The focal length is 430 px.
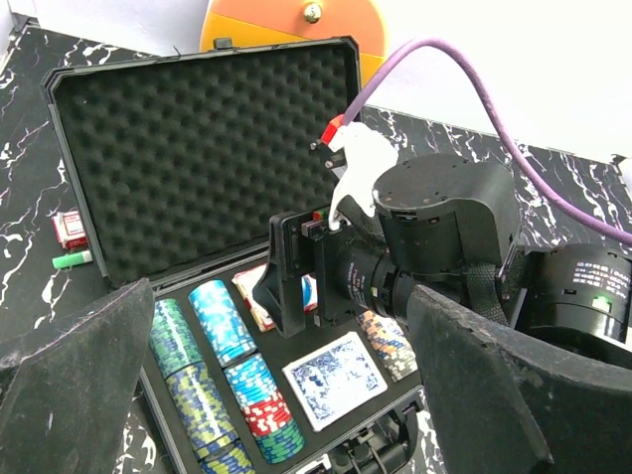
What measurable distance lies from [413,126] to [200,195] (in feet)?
1.528

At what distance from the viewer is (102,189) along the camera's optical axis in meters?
0.387

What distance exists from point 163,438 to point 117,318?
301 millimetres

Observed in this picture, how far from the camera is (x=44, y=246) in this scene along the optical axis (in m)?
0.451

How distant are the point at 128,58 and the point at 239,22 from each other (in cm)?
25.9

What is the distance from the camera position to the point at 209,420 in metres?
0.358

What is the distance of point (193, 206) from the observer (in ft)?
1.458

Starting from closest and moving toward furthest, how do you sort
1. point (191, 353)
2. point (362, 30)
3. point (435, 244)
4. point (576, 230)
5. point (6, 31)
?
point (435, 244) → point (191, 353) → point (362, 30) → point (6, 31) → point (576, 230)

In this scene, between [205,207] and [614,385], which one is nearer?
[614,385]

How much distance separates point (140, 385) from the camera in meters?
0.407

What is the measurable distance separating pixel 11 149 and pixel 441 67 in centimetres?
65.7

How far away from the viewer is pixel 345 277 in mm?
324

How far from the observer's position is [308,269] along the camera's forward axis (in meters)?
0.336

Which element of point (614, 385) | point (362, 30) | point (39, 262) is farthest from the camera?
point (362, 30)

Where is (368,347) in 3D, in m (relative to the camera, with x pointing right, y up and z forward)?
(0.055, -0.117, 0.460)

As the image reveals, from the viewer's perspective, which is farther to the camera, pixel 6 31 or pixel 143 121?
pixel 6 31

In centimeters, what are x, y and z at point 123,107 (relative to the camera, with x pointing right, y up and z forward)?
(-17.6, 11.8, 38.1)

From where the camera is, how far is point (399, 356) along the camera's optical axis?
45.1 cm

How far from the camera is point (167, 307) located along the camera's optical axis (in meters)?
0.398

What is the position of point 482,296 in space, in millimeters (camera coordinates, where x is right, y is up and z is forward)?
(91, -33, 243)

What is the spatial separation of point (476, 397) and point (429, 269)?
0.512ft

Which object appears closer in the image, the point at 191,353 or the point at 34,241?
the point at 191,353

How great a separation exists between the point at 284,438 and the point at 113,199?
269mm
